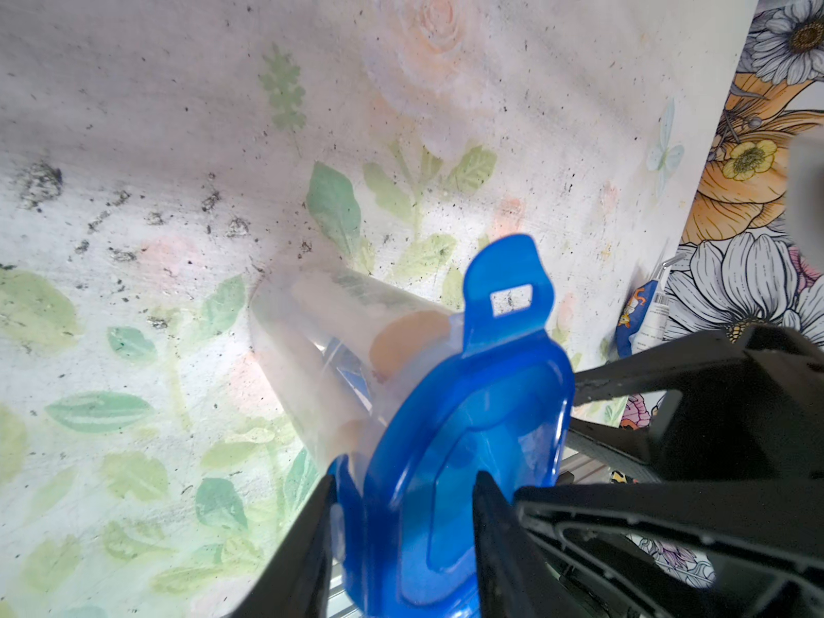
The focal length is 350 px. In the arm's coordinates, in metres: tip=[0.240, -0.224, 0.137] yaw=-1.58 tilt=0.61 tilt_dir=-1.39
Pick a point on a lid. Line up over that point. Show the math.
Lid: pixel (461, 427)
Going straight down, the gripper lands at: (409, 495)
Offset right in the picture: about 0.012 m
Offset up in the picture: about 0.019 m
Picture right, in the arm's axes = (cos(yaw), sin(yaw)) = (cos(-1.58), sin(-1.58)) = (-0.009, -1.000)
Picture up, in the arm's axes = (-sin(yaw), cos(yaw)) = (1.000, -0.009)
Move = offset right * picture right + offset up * picture up = 0.012 * (-0.009, -1.000) + 0.019 * (1.000, -0.009) = (0.019, -0.012) m
Target = tip + move = (0.240, -0.224) + (0.019, -0.012) = (0.259, -0.236) m
Distance to move = sqrt(0.019^2 + (-0.012)^2) = 0.022 m
Lined up to begin with (within 0.02 m)? 0.022 >= 0.02, so no
